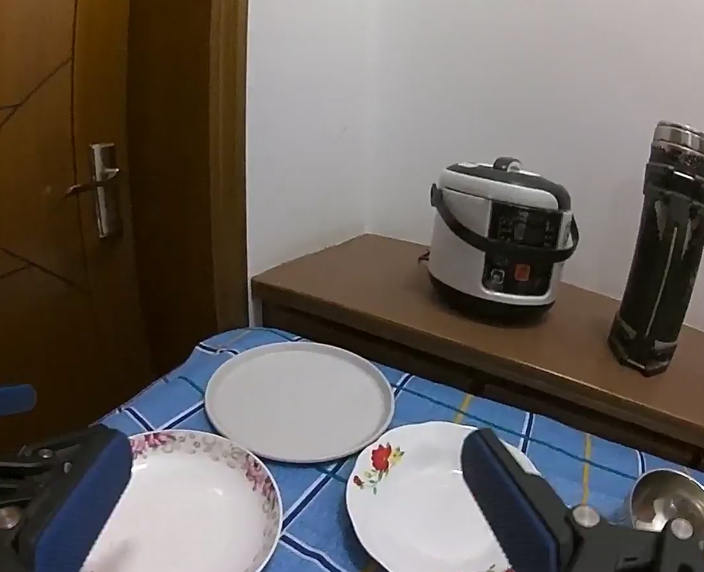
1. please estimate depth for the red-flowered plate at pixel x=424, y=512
About 28.8 cm from the camera.
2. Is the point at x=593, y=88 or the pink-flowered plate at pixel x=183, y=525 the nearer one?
That's the pink-flowered plate at pixel x=183, y=525.
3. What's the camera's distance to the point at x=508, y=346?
48.2 cm or so.
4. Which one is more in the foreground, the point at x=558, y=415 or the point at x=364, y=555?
The point at x=364, y=555 sits closer.
